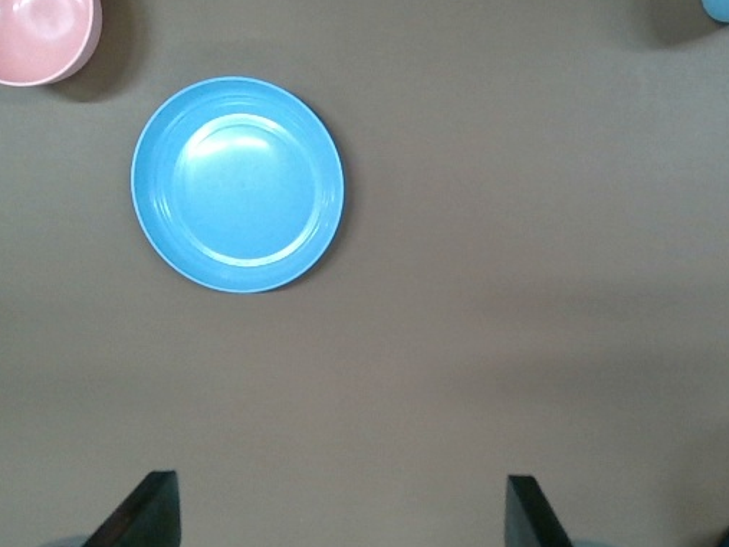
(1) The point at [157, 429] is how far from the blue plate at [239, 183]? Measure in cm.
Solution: I'd say 27.6 centimetres.
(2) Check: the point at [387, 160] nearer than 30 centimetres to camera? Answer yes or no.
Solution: No
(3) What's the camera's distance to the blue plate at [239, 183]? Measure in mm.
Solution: Roughly 540 millimetres from the viewpoint.
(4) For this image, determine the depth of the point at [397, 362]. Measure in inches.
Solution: The point at [397, 362] sits about 22.4 inches away.
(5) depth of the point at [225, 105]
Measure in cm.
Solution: Somewhere near 52.4 centimetres.
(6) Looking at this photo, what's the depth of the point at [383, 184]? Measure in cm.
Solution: It's about 53.9 centimetres away.
